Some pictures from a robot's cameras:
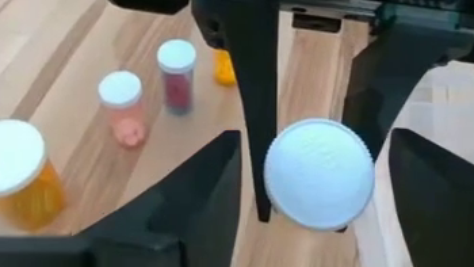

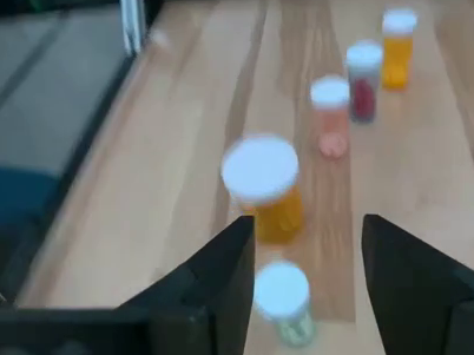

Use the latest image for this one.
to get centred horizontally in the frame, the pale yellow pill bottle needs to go left.
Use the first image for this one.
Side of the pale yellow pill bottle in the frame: left.
